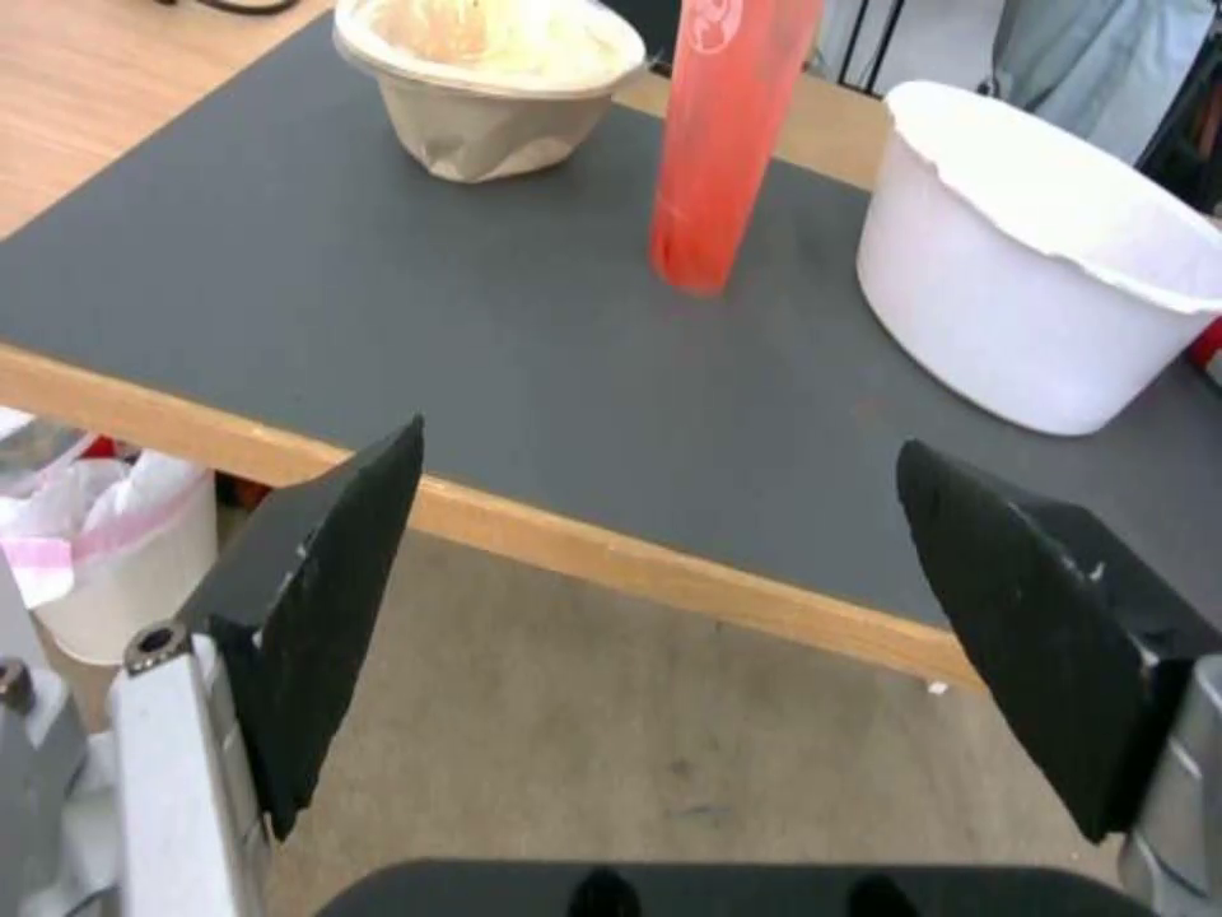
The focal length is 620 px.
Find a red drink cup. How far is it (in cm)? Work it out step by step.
Location: (740, 49)
Opposite edges: (667, 116), (772, 151)
Span in pixels = sqrt((772 - 667)^2 + (151 - 116)^2) = 111 px
Real span: about 6.1 cm
Depth = focal length * real span / span in pixels = 620 * 6.1 / 111 = 34.1 cm
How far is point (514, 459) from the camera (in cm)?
27.6
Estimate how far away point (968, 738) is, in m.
1.22
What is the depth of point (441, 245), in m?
0.36
